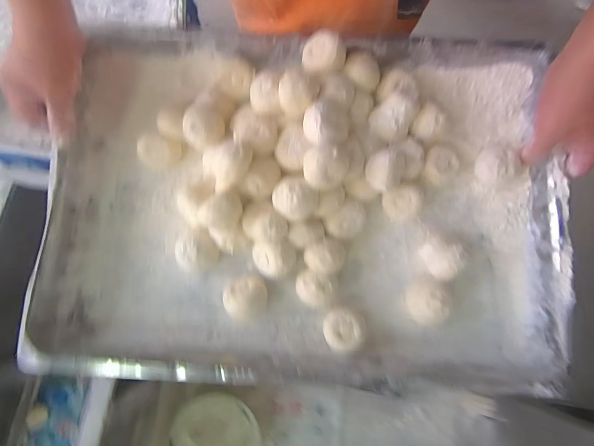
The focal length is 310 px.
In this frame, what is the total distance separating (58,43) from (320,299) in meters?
0.379

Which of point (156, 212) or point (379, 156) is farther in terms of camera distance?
point (156, 212)

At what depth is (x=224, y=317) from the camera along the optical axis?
379 mm

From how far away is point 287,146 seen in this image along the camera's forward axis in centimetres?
35.5

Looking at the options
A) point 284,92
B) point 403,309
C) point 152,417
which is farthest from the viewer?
point 152,417

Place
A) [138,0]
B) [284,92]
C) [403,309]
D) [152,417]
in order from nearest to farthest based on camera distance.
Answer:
[284,92]
[403,309]
[138,0]
[152,417]

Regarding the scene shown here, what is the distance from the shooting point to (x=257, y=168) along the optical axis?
0.346 m

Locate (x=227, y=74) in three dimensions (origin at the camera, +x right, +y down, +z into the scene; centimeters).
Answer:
(-8.6, -18.3, 38.4)

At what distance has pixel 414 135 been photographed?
14.99 inches

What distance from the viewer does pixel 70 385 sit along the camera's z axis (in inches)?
33.29

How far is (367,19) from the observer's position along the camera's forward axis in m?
0.411

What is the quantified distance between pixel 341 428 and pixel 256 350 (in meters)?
0.654

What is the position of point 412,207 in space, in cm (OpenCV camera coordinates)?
(13.7, -1.8, 36.7)

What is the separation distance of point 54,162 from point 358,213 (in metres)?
0.354

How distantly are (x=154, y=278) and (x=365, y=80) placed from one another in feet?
1.151

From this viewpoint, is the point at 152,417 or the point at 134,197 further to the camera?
the point at 152,417

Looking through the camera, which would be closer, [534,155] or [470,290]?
[534,155]

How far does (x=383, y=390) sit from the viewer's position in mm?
822

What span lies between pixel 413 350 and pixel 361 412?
2.030 feet

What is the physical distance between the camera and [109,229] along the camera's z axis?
15.57 inches

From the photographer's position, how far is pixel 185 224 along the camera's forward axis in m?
0.397

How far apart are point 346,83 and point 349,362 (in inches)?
12.32

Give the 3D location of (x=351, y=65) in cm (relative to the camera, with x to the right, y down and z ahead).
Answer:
(6.3, -18.5, 36.5)
